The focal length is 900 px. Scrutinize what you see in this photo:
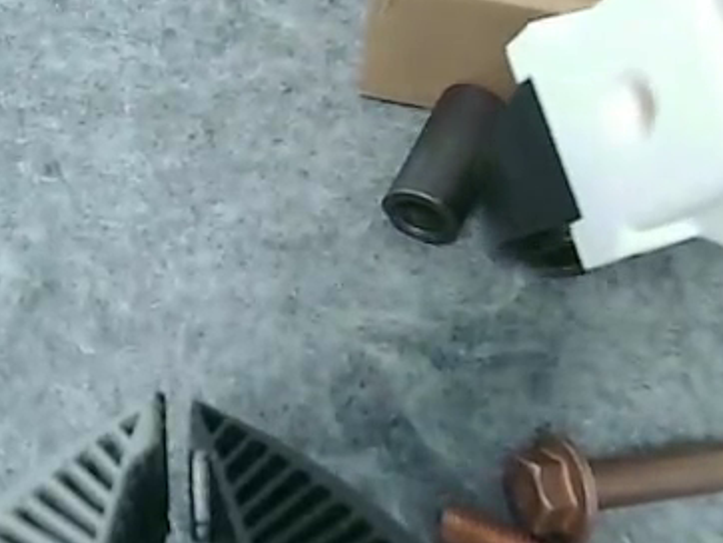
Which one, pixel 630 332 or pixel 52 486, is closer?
pixel 52 486

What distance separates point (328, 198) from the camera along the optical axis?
202mm

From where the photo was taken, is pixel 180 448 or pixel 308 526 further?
pixel 180 448

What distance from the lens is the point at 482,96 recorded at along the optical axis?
0.207 meters

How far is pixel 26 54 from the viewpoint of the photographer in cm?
20.6

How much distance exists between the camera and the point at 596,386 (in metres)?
0.193

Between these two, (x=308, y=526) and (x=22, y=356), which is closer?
(x=308, y=526)

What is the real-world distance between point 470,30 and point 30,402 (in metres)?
0.120

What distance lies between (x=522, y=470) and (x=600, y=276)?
0.172 feet

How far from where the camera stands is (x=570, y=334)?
0.648ft

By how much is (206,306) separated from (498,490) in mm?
69

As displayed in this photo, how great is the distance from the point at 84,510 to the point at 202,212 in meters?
0.103

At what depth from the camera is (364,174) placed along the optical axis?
206 millimetres

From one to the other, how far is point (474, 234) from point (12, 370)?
10.3 centimetres

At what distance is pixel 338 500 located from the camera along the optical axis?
0.350ft

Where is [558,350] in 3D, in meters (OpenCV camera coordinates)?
(0.041, 0.017, 0.195)

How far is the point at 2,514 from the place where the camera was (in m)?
0.099

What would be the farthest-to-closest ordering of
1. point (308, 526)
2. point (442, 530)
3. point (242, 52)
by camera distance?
1. point (242, 52)
2. point (442, 530)
3. point (308, 526)

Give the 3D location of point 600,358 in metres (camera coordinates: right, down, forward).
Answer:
(0.050, 0.018, 0.196)

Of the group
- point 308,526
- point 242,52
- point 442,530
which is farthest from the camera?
point 242,52

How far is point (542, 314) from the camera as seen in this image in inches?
7.81

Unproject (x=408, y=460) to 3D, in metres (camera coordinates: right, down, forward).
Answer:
(0.009, 0.037, 0.180)
